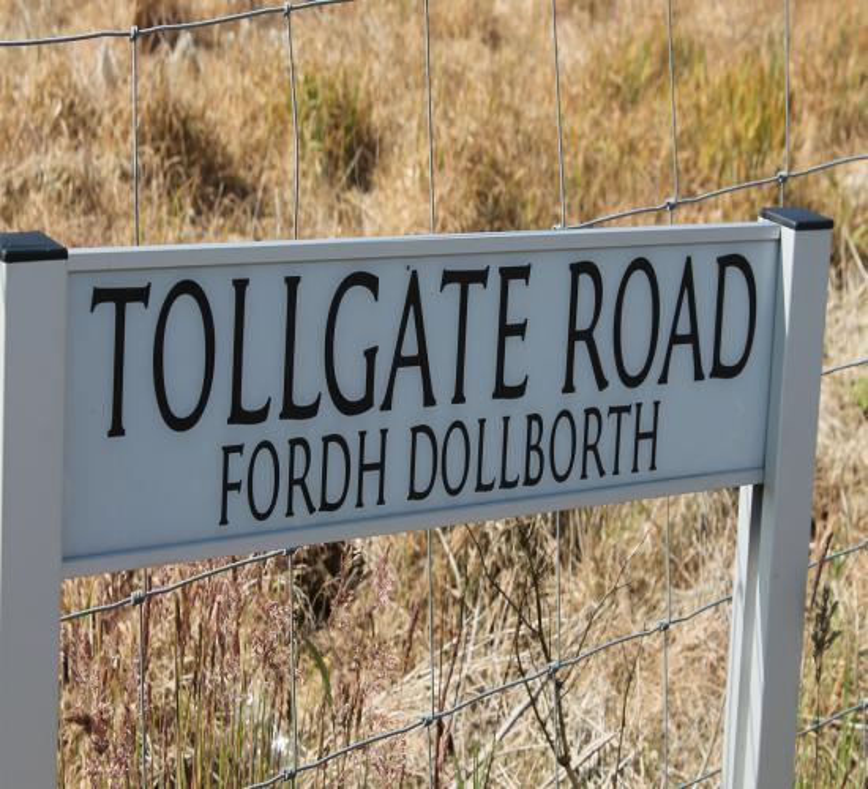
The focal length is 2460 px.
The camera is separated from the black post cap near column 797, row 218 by two hundred ten centimetres.
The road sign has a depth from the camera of one hundred ninety-two centimetres.
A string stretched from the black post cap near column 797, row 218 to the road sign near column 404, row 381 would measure forty-one centimetres.
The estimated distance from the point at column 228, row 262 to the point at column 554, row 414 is thirty-three centimetres.
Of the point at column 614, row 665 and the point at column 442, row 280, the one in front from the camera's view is the point at column 442, row 280.
